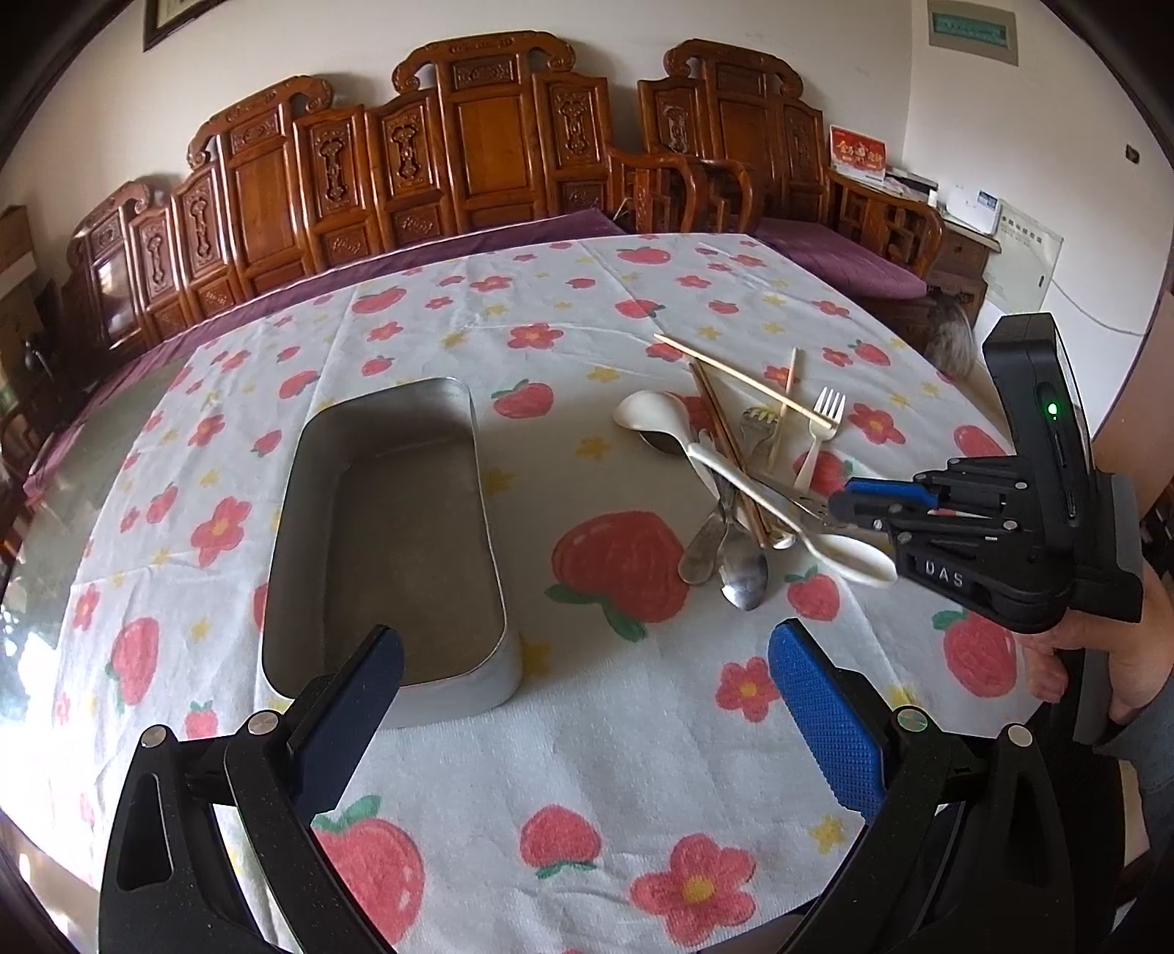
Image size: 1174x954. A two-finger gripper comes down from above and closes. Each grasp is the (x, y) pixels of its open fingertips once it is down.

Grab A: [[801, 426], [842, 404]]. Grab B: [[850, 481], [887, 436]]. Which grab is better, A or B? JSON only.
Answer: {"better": "A", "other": "misses"}

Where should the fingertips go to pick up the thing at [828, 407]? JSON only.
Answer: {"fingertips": [[805, 437], [850, 404]]}

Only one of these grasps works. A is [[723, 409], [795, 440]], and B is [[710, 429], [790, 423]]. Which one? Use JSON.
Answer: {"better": "A", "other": "slips"}

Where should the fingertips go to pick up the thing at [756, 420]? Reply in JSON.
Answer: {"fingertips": [[741, 398], [775, 453]]}

